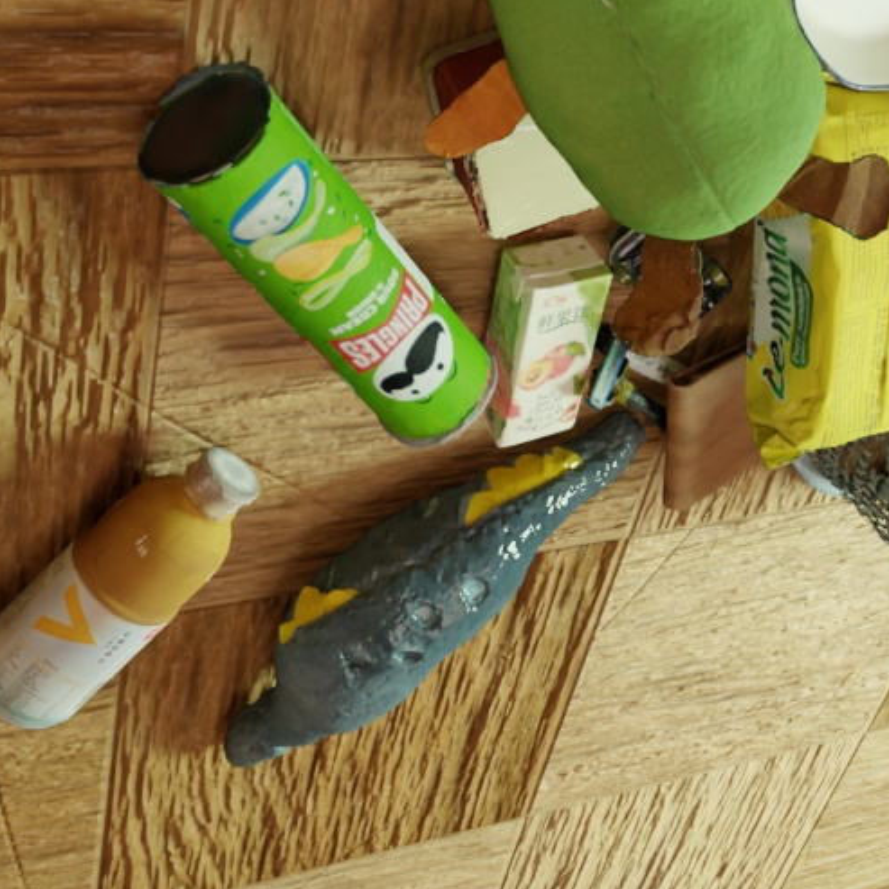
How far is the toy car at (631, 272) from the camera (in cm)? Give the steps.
Opposite edges: (608, 245), (731, 290)
True size across the view ≈ 7.4 cm
Size in the image = √((731 - 608)² + (290 - 245)²) = 131 px
Focal length ≈ 1650 px
Distance from the camera = focal length · true size / size in the image = 1650 · 7.4 / 131 = 93.2 cm
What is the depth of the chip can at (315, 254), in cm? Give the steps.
Opposite edges: (169, 90), (480, 414)
True size across the view ≈ 22.2 cm
Size in the image = √((480 - 169)² + (414 - 90)²) = 449 px
Distance from the camera = focal length · true size / size in the image = 1650 · 22.2 / 449 = 81.6 cm
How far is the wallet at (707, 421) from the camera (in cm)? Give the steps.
Opposite edges: (742, 351), (668, 508)
True size across the view ≈ 11.0 cm
Size in the image = √((742 - 668)² + (508 - 351)²) = 174 px
Distance from the camera = focal length · true size / size in the image = 1650 · 11.0 / 174 = 104.3 cm
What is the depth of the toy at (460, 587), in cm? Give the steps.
Opposite edges: (232, 765), (628, 411)
True size across the view ≈ 32.6 cm
Size in the image = √((628 - 232)² + (765 - 411)²) = 531 px
Distance from the camera = focal length · true size / size in the image = 1650 · 32.6 / 531 = 101.3 cm
